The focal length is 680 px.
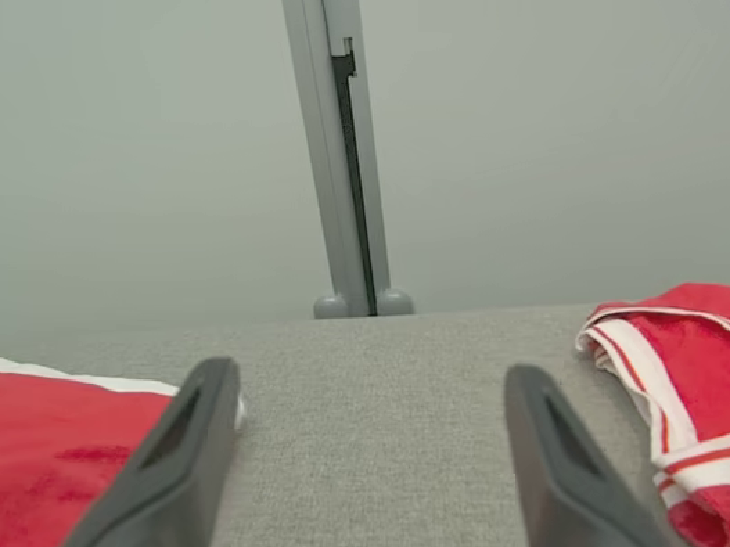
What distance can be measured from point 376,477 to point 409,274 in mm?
452

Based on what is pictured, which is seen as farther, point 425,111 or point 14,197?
point 14,197

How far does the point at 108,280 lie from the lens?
77.0cm

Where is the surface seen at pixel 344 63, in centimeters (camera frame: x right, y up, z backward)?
(-1.9, 19.6, -65.4)

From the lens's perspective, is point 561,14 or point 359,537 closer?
point 359,537

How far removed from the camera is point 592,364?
1.159 ft

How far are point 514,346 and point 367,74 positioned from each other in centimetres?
35.5

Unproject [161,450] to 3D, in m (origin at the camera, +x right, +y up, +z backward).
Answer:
(-0.026, -0.023, -0.086)

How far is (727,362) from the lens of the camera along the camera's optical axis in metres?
0.296

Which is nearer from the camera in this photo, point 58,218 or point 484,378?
point 484,378

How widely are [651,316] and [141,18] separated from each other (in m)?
0.529

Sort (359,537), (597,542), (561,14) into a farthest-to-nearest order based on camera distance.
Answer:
(561,14) > (359,537) > (597,542)

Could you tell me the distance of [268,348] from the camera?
0.418m

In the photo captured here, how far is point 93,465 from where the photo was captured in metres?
0.244

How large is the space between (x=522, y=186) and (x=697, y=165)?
0.162 m

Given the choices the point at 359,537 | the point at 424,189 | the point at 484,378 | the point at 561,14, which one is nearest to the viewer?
the point at 359,537

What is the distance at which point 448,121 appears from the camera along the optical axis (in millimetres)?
654

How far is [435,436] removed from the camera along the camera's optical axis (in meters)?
0.308

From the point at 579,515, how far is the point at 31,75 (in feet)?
2.402

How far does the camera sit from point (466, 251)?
70.8cm

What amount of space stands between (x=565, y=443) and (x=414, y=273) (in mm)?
638

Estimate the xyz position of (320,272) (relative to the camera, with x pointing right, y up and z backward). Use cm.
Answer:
(-4.8, 0.2, -73.5)

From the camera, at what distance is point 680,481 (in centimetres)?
22.3
